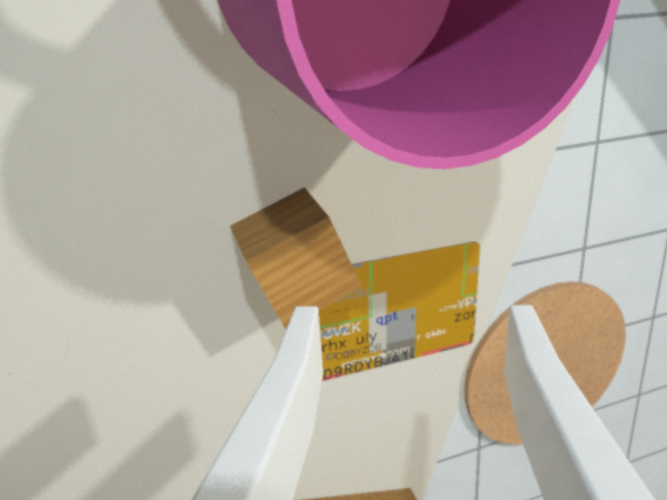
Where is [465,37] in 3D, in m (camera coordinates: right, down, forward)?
(0.044, -0.071, 0.209)

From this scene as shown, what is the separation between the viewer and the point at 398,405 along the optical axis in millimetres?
302

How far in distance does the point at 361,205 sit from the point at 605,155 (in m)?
0.12

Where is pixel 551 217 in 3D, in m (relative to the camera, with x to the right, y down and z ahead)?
(0.100, -0.015, 0.285)

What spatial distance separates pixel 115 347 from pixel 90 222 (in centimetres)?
5.0

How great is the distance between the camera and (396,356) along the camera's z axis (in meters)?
0.29

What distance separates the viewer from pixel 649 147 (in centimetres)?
28.6

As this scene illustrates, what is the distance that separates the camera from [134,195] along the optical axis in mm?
224

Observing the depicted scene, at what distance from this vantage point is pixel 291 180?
0.782 feet

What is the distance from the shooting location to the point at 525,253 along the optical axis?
0.29 m

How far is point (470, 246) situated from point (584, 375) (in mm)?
114

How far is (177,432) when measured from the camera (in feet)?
0.88

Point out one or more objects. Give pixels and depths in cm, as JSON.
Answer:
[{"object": "cube", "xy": [296, 255], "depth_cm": 21.7}, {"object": "coaster", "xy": [575, 338], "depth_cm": 31.6}, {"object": "mug", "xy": [424, 23], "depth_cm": 22.5}, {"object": "card", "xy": [402, 310], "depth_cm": 27.8}]

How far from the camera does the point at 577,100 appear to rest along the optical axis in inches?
10.37
